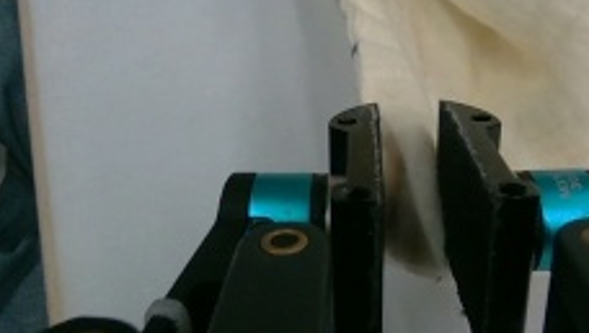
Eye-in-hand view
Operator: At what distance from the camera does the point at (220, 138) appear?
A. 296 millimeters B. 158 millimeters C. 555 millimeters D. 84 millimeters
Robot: B
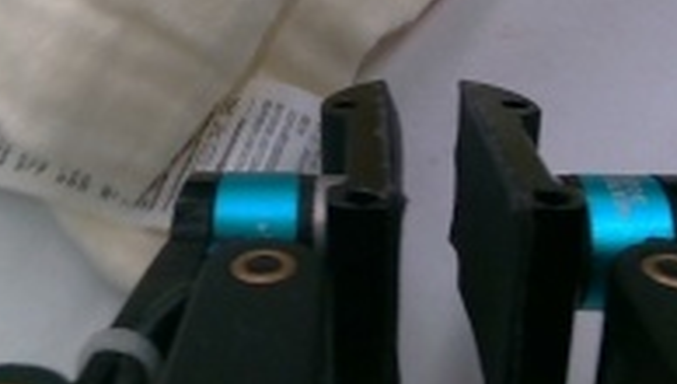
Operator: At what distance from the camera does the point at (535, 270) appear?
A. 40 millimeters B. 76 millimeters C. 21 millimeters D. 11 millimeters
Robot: B
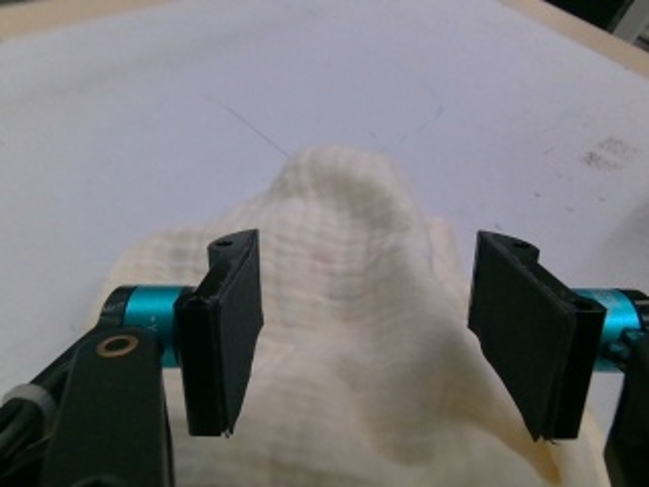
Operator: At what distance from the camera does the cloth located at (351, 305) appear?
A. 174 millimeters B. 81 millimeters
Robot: A
